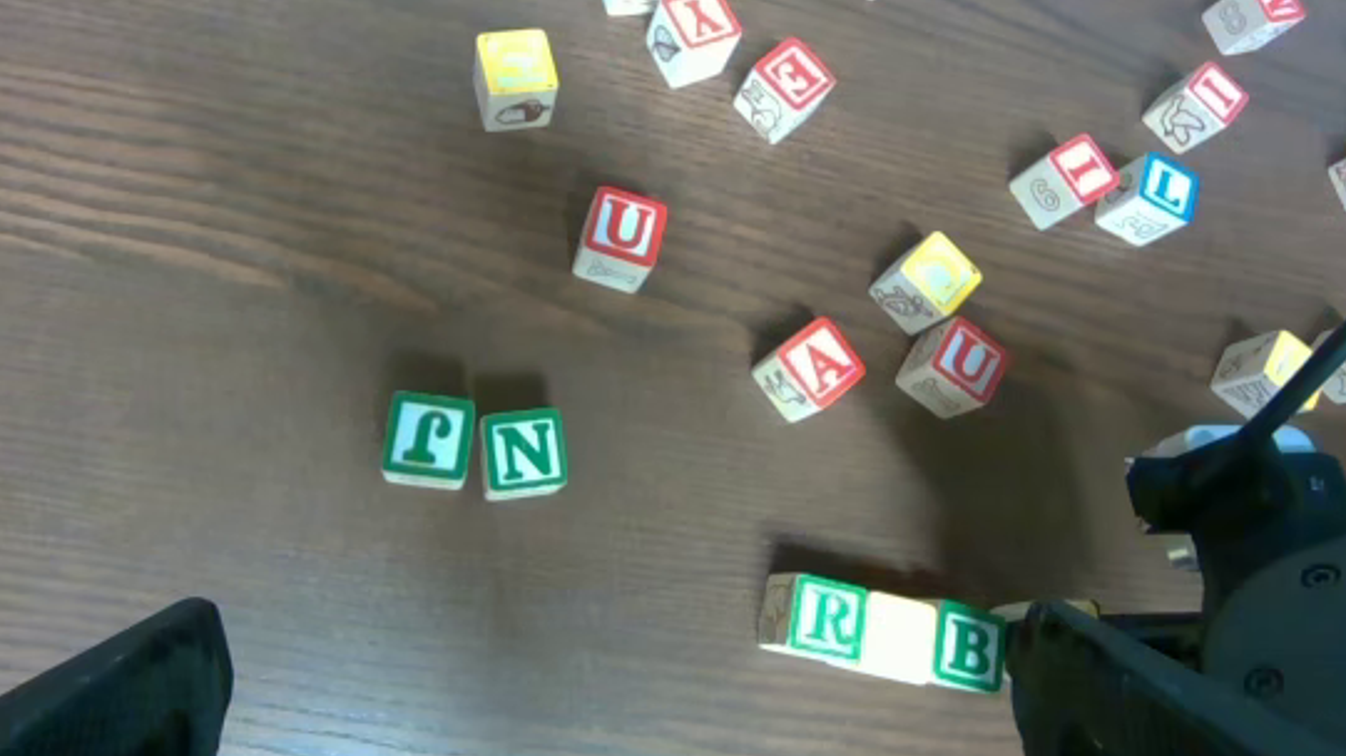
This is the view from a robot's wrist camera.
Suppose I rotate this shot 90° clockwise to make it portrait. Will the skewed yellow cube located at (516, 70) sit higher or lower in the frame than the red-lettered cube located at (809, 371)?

higher

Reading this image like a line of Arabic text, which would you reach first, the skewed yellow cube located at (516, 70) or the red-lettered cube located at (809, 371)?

the red-lettered cube

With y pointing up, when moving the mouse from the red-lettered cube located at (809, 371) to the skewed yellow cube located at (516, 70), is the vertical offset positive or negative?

positive

